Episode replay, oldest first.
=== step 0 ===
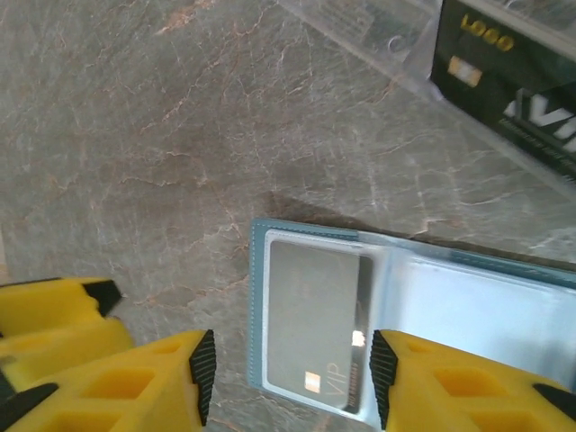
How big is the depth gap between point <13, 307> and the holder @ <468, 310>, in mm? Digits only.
34
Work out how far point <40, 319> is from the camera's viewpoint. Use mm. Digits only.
182
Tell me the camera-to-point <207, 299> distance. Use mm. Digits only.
247
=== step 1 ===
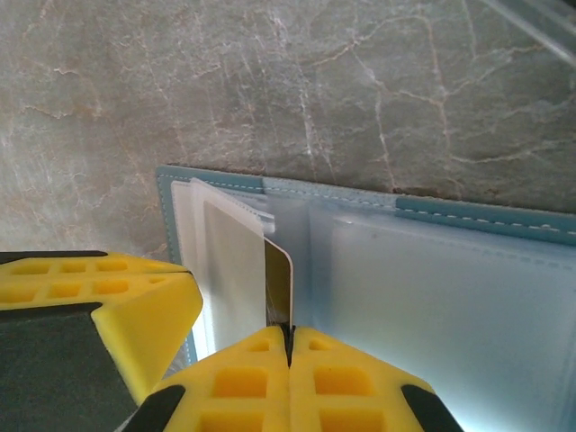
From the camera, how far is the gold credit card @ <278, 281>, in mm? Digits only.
104
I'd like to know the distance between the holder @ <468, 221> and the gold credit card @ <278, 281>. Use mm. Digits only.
53
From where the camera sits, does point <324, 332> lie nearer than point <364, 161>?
no
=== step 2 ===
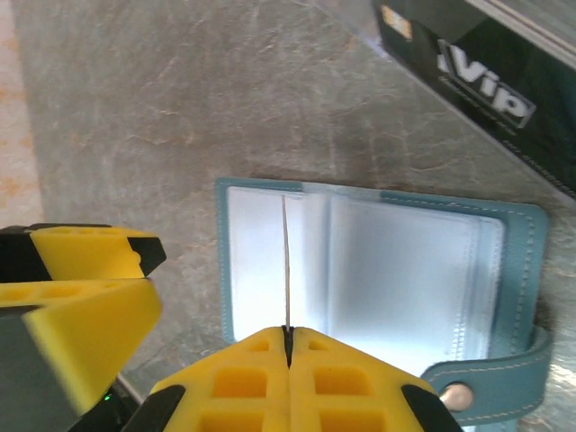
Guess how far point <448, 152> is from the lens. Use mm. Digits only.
129
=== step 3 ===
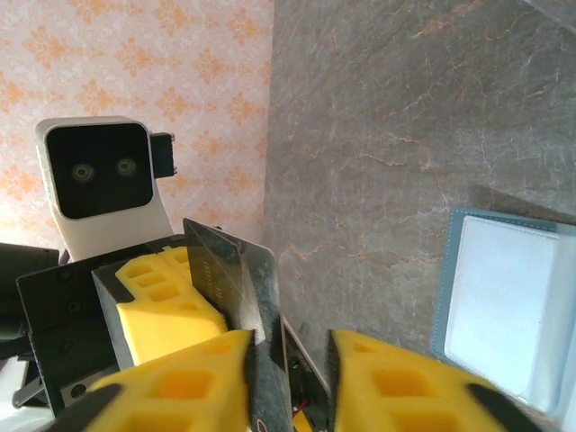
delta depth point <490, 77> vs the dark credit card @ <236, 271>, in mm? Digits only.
112
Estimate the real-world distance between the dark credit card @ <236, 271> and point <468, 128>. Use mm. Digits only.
199
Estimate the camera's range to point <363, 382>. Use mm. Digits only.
64
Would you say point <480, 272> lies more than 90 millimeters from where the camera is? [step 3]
yes
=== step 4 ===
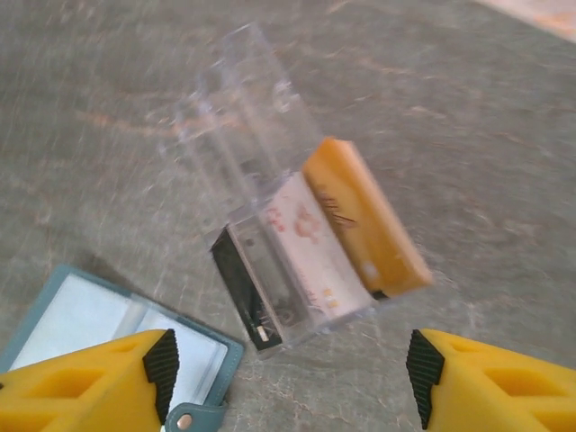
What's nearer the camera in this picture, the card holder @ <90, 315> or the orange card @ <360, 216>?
orange card
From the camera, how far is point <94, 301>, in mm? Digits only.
267
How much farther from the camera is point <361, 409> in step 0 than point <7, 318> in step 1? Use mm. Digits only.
93
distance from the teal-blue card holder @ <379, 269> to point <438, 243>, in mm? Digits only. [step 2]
28
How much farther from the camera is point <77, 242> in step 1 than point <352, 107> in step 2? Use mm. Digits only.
75
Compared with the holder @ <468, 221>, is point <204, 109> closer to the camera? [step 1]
no
